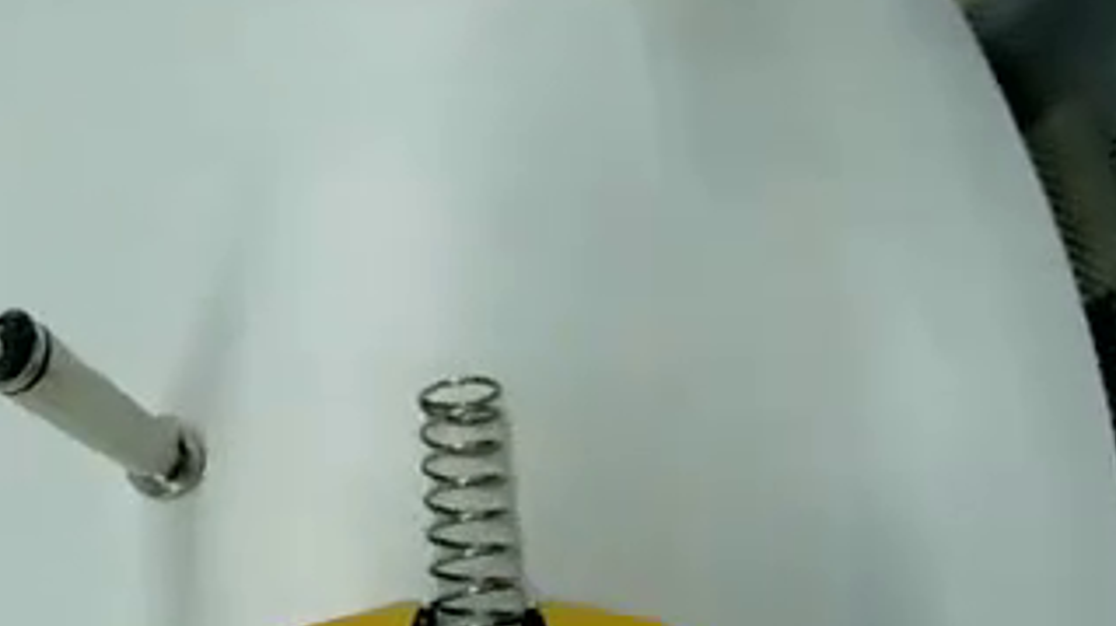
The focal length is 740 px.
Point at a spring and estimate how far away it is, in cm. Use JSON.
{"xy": [474, 529], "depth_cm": 13.3}
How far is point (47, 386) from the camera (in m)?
0.09
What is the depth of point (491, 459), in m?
0.14
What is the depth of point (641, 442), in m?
0.14
